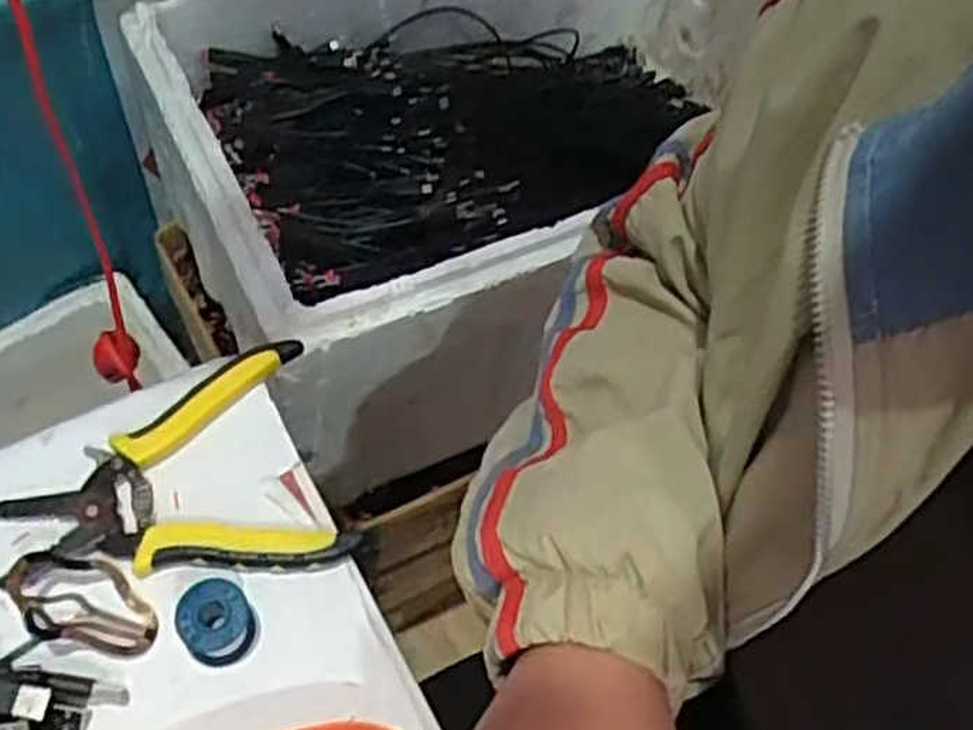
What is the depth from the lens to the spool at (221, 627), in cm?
42.3
